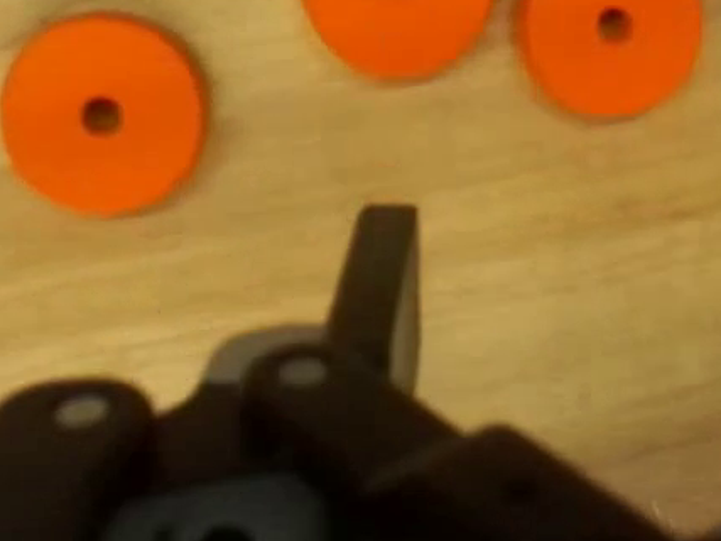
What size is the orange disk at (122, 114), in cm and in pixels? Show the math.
Actual size ≈ 3.5 cm
Endpoints: (0, 114), (205, 114)
Size in pixels = 205 - 0 = 205 px
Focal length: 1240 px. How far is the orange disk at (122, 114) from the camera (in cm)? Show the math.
Distance = focal length × actual size / size in pixels = 1240 × 3.5 / 205 = 21.2 cm
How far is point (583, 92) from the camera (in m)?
0.242
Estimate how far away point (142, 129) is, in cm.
22.5
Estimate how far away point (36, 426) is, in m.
0.104
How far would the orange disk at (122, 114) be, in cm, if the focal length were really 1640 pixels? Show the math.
Distance = focal length × actual size / size in pixels = 1640 × 3.5 / 205 = 28.0 cm
